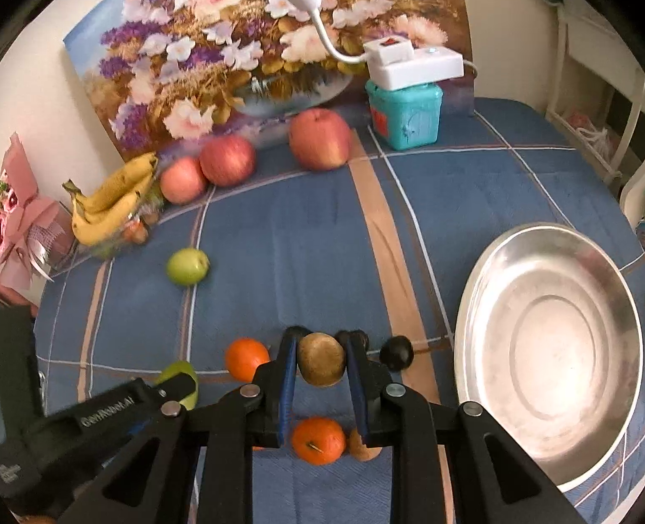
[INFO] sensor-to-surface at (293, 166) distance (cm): 31.5
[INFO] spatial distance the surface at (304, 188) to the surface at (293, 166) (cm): 5.5
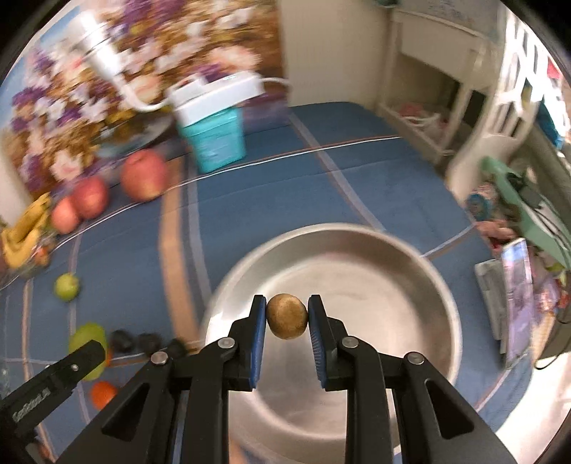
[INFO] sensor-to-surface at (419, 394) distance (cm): 4.7
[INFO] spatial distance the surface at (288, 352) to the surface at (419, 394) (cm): 14.9
